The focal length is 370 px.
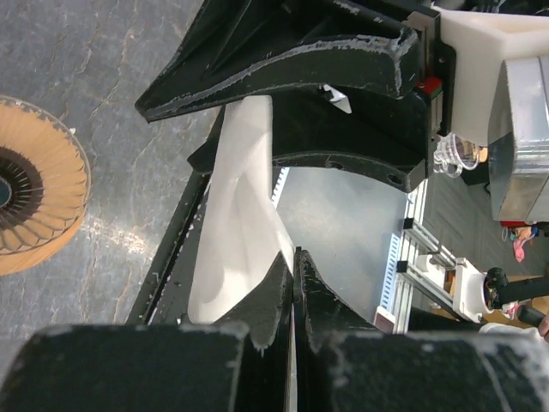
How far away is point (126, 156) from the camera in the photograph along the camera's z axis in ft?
1.564

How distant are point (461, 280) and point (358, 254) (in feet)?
1.347

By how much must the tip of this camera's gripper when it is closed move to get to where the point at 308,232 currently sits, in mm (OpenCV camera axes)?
(55, 29, 523)

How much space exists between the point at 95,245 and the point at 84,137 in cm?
12.6

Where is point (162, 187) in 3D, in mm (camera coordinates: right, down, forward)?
(-148, -24, 502)

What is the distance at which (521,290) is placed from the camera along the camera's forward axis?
0.895 meters

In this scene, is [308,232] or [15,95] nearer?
[15,95]

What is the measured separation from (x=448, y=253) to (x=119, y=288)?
32.97 inches

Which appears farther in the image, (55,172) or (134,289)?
(134,289)

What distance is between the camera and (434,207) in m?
2.754

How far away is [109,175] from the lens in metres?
0.459

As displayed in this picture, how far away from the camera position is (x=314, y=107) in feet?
0.652

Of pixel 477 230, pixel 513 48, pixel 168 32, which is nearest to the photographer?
pixel 513 48

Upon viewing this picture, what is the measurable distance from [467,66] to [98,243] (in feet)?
1.393

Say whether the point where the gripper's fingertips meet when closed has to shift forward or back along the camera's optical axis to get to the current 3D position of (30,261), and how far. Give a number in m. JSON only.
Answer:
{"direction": "forward", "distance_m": 0.124}

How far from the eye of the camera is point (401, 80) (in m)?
0.121

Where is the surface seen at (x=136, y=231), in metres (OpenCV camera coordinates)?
(-0.170, 0.032, 0.471)

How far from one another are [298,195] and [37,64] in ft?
1.364

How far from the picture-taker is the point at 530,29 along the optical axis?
4.52 inches

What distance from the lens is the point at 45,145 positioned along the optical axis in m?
0.288

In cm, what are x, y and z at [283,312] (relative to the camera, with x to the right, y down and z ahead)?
(0.2, 2.4, 8.4)

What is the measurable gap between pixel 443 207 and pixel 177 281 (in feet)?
9.096

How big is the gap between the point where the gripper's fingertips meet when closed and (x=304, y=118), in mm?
82

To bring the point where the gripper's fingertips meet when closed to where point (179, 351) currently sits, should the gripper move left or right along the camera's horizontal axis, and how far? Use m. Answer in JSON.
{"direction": "left", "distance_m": 0.016}

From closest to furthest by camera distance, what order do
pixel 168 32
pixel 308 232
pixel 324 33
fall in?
pixel 324 33 < pixel 168 32 < pixel 308 232

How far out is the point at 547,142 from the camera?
104 mm

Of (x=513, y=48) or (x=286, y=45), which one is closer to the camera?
(x=513, y=48)
